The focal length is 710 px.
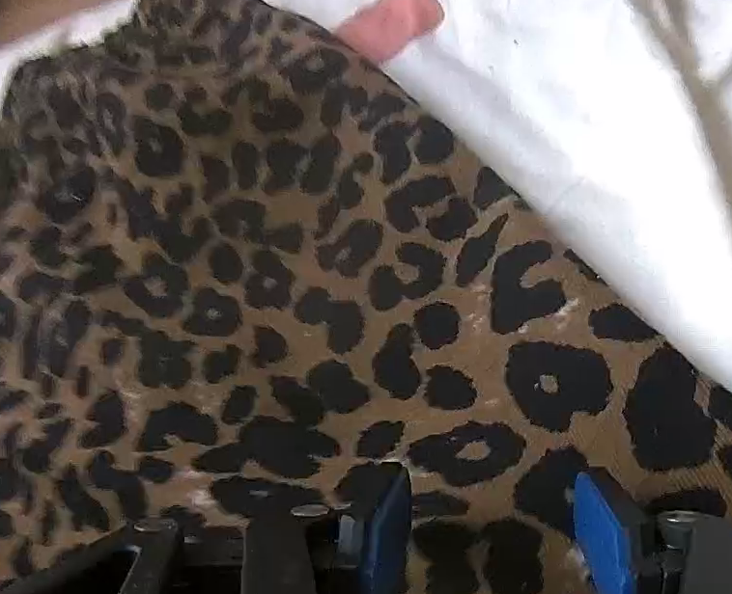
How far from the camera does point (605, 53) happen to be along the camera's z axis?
23.3 centimetres

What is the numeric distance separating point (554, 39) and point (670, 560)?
22.0 centimetres

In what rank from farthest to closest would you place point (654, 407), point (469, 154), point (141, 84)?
point (141, 84) > point (469, 154) > point (654, 407)

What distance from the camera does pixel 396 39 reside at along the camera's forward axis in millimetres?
300

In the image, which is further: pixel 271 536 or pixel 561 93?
pixel 561 93

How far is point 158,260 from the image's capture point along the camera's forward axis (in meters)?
0.258

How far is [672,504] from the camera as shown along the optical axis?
0.143m

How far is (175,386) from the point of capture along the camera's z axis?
223 millimetres

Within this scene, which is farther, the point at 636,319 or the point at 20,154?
the point at 20,154

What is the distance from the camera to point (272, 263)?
0.244m

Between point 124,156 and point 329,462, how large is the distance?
0.155m

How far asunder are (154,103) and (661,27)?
192 millimetres

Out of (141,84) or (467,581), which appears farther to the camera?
(141,84)

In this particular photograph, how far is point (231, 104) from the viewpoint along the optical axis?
26.5 cm

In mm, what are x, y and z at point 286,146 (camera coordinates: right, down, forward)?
(-30, -55, 259)

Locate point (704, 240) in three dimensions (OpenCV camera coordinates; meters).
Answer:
(0.091, -0.016, 0.179)

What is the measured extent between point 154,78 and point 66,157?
58 millimetres

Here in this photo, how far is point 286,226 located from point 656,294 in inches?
4.99

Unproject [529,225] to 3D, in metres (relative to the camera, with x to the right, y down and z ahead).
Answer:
(0.046, -0.020, 0.198)

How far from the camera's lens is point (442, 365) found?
19.6 centimetres

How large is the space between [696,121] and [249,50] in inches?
7.48

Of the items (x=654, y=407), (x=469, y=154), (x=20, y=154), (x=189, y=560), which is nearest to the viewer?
(x=189, y=560)

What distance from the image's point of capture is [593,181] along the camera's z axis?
0.216 m
